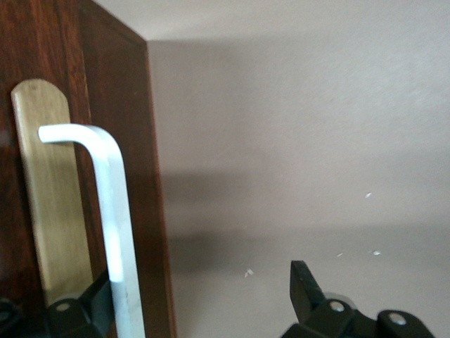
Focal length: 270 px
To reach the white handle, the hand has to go left.
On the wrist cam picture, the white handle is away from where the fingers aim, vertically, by eight centimetres up.
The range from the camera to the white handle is twelve centimetres.
